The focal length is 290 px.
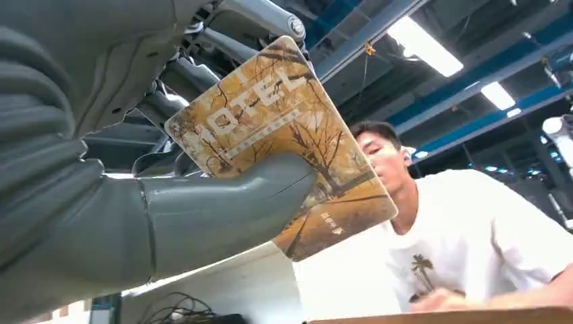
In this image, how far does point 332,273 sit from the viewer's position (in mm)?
431

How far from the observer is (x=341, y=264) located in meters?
0.45

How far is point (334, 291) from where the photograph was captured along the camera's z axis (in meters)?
0.42
